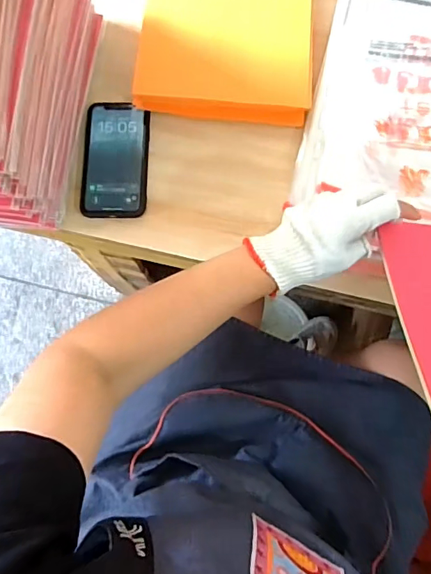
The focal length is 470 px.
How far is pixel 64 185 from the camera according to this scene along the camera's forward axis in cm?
54.8

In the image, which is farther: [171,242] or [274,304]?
[274,304]

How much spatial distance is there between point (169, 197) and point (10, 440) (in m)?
0.366

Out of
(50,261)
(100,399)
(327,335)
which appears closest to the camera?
(100,399)

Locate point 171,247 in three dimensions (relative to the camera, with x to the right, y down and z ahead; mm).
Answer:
(-51, -46, 558)

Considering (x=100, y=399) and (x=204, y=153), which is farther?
(x=204, y=153)

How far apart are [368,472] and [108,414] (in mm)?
331

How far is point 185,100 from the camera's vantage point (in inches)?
23.68

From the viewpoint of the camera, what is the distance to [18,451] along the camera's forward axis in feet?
0.860

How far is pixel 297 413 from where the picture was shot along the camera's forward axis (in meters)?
0.570

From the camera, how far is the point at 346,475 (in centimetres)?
53.8

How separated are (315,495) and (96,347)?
1.026 feet

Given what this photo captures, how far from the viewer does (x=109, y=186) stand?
569 millimetres

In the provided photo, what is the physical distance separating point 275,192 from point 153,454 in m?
0.329

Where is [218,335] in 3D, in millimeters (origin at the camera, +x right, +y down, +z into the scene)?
(4, 61, 601)

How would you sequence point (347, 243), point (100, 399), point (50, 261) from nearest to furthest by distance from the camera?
point (100, 399), point (347, 243), point (50, 261)

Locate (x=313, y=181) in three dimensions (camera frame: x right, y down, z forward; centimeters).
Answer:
(11.6, -12.5, 55.7)

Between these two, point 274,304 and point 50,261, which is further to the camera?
point 50,261

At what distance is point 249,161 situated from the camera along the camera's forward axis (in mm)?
587

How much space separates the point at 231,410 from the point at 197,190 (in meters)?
0.267

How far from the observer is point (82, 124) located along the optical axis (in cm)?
58.5

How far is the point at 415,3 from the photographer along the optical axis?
61.3cm

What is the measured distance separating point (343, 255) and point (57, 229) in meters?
0.324
